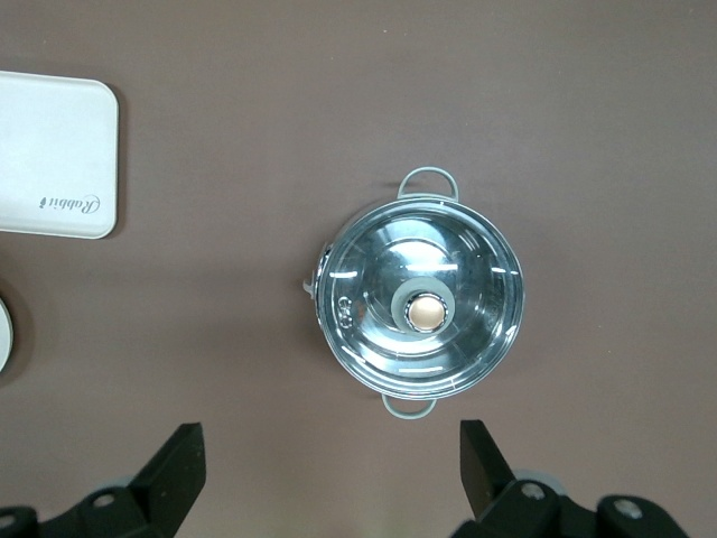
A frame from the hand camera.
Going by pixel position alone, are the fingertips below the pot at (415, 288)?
Yes.

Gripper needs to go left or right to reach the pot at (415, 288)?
Right.

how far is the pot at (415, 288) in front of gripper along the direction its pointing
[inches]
12.4 in.

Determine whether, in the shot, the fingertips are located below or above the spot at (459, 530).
Above.

